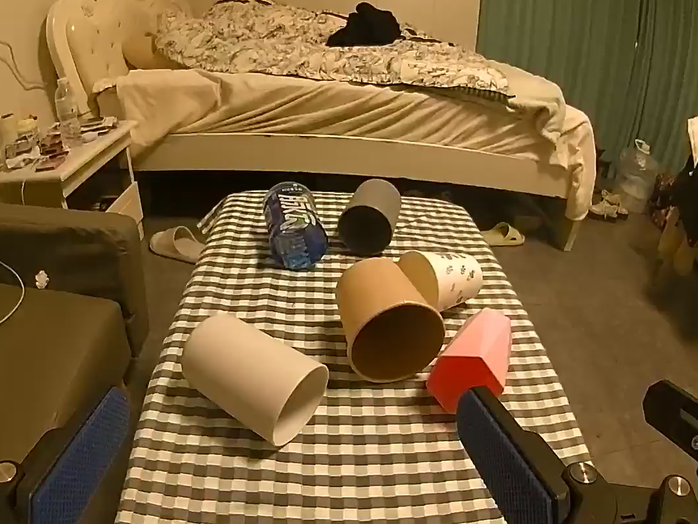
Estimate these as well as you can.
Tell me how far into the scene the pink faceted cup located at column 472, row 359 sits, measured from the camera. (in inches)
Approx. 11.3 inches.
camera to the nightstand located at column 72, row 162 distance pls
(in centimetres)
Approx. 93.7 centimetres.
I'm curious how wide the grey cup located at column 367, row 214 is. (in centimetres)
Approx. 6.7 centimetres.
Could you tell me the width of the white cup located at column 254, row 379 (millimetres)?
Approx. 68 millimetres.
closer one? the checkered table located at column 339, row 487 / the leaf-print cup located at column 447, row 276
The checkered table.
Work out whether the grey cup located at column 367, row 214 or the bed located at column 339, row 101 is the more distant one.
The bed.
